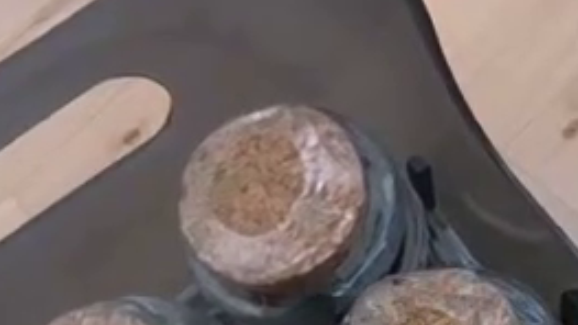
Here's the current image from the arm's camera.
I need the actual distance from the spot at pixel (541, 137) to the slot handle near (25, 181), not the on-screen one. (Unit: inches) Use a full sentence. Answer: The spot at pixel (541, 137) and the slot handle near (25, 181) sit about 5.5 inches from each other.
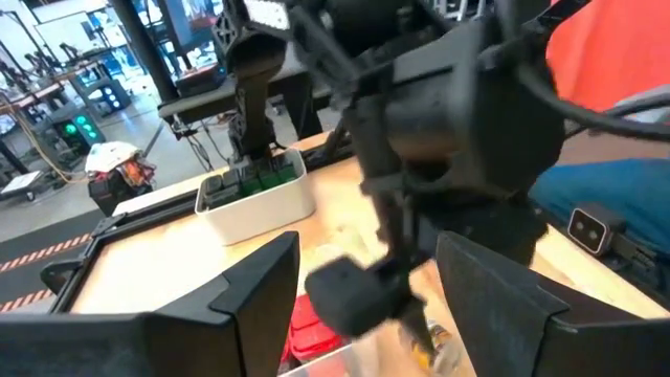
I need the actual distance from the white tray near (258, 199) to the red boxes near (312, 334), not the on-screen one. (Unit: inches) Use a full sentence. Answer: The white tray near (258, 199) and the red boxes near (312, 334) sit about 11.6 inches from each other.
